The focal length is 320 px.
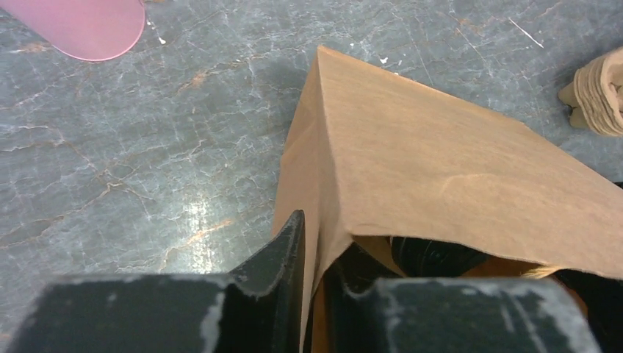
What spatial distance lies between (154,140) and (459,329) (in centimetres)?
37.9

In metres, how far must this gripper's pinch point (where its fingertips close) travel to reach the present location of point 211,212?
0.243

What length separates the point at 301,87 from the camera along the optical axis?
38.7 cm

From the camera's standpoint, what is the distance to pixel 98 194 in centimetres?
33.8

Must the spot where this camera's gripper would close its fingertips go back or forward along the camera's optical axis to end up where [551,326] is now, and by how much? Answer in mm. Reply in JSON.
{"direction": "back", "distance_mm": 119}

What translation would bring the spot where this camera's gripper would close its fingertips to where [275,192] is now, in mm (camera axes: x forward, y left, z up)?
(226, 47, 1)

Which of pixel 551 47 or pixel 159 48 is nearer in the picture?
pixel 159 48

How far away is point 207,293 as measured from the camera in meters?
0.033

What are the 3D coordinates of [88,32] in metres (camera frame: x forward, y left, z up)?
(0.294, 0.213, 0.135)

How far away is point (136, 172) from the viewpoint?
34.6 cm

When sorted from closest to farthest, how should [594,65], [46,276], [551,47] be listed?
[46,276], [594,65], [551,47]

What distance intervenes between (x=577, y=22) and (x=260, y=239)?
1.855ft

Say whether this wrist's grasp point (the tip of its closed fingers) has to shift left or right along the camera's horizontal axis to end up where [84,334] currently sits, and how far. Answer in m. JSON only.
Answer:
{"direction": "left", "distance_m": 0.020}

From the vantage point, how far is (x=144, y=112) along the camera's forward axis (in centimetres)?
35.0

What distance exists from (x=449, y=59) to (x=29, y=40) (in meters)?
0.494

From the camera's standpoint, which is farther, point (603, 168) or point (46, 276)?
point (603, 168)

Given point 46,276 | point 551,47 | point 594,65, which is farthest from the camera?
point 551,47

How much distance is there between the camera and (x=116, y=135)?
0.344 m

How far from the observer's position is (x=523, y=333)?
1.18 inches

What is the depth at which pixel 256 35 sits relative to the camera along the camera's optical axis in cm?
37.9

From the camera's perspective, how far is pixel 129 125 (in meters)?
0.347

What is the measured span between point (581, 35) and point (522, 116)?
0.170 meters

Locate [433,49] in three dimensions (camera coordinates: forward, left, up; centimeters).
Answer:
(42.6, -15.7, 17.2)

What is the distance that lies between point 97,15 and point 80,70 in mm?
87

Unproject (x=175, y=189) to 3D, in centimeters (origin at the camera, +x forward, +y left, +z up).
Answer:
(35.4, 15.7, -1.3)

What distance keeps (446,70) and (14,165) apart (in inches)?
20.29
